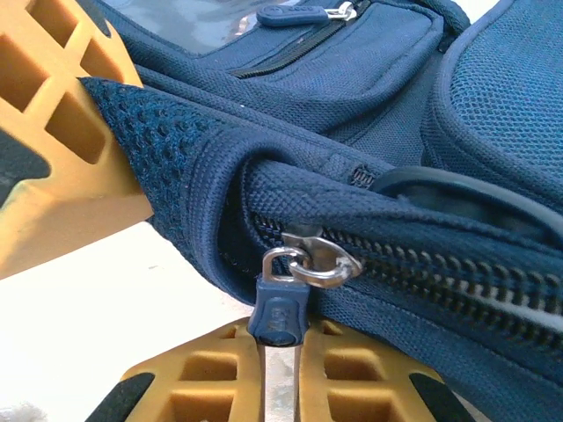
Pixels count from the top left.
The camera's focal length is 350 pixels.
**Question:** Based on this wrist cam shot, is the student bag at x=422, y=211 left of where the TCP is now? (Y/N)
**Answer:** N

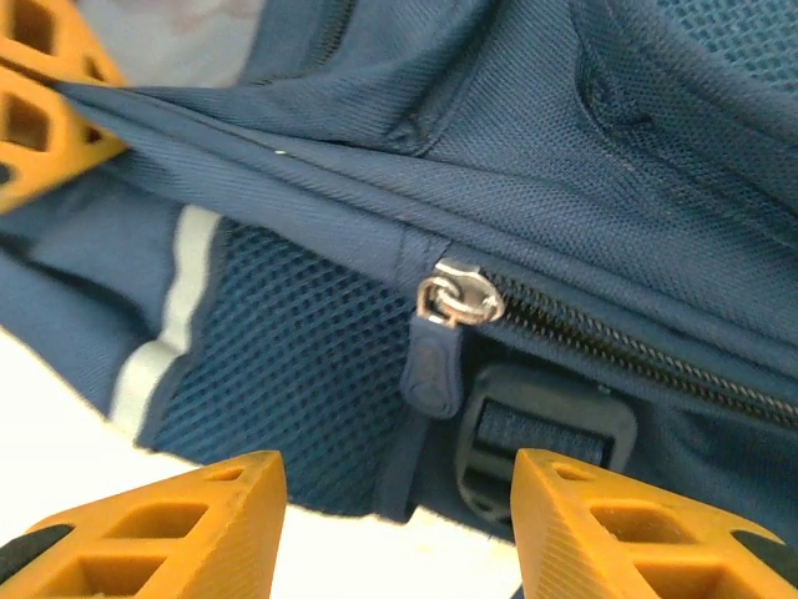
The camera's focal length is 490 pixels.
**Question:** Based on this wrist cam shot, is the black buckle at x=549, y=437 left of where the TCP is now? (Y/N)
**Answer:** N

